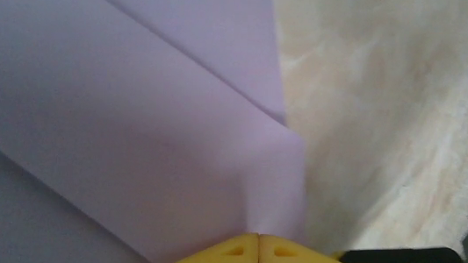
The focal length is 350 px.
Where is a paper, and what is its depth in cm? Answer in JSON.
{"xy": [161, 152], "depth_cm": 7.9}
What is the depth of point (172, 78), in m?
0.077
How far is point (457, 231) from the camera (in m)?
0.350
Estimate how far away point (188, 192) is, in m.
0.088
